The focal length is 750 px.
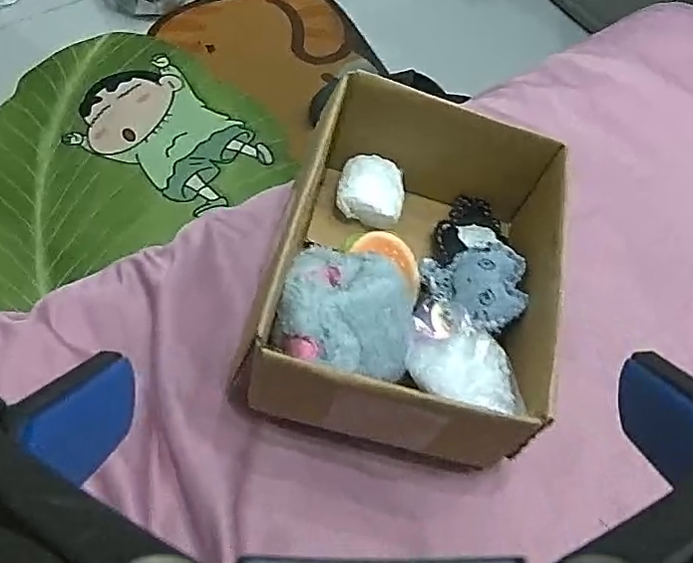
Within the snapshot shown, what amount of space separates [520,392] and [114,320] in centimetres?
23.9

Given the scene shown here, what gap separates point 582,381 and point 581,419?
28 millimetres

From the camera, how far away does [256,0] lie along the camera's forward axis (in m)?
1.308

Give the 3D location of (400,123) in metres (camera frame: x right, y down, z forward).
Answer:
(0.034, -0.100, 0.463)

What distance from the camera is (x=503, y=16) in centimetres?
143.6

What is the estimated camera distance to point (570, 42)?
1.430m

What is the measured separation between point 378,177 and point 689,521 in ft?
1.365

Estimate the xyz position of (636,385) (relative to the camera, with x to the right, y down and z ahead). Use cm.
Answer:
(5.2, 2.0, 12.6)

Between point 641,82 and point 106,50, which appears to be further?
point 106,50

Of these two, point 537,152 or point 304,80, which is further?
point 304,80

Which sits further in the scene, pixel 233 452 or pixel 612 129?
pixel 612 129

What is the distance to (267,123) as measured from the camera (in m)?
1.141

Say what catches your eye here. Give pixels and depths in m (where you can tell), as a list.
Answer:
- clear bag (463, 372)
- grey plush (340, 315): 0.370 m
- cardboard box (542, 255): 0.431 m
- denim toy (483, 282): 0.435 m
- green leaf rug (59, 195): 0.994 m
- orange burger toy (388, 250)

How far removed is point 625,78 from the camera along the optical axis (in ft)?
2.077

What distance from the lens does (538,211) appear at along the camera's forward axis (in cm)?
46.0

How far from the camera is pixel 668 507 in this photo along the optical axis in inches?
2.80

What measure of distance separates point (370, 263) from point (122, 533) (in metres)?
0.340

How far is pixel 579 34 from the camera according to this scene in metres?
1.452
